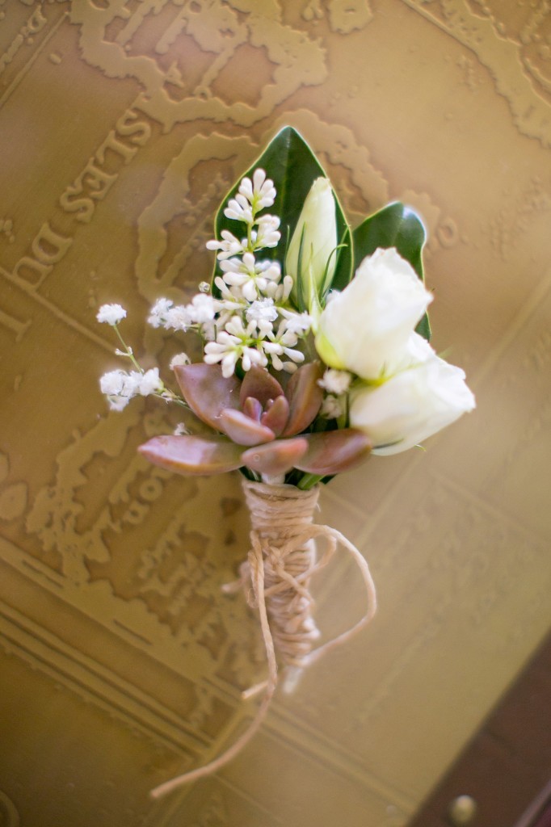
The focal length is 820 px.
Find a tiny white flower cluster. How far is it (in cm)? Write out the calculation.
Position in the image: (244, 293)
Edge pixels: (229, 375), (255, 170)
Apparent span = sqrt((255 - 229)^2 + (375 - 170)^2) = 207 px
Physical span: about 4.2 cm
Depth = focal length * physical span / apparent span = 820 * 4.2 / 207 = 16.6 cm
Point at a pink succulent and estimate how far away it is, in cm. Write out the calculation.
Position in the image: (256, 425)
Edge pixels: (142, 445), (369, 440)
Apparent span = sqrt((369 - 142)^2 + (445 - 440)^2) = 227 px
Physical span: about 4.6 cm
Depth = focal length * physical span / apparent span = 820 * 4.6 / 227 = 16.6 cm
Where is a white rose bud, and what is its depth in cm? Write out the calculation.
Position in the image: (313, 242)
Edge pixels: (307, 308), (323, 178)
Apparent span = sqrt((323 - 307)^2 + (308 - 178)^2) = 131 px
Physical span: about 2.8 cm
Depth = focal length * physical span / apparent span = 820 * 2.8 / 131 = 17.5 cm
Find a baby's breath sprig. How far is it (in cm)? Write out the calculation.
Position in the image: (130, 379)
Edge pixels: (100, 307), (142, 395)
Apparent span = sqrt((142 - 100)^2 + (395 - 307)^2) = 98 px
Physical span: about 2.1 cm
Depth = focal length * physical span / apparent span = 820 * 2.1 / 98 = 17.6 cm
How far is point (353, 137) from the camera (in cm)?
22.0
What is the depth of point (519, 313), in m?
0.227
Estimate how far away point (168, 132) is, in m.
0.217
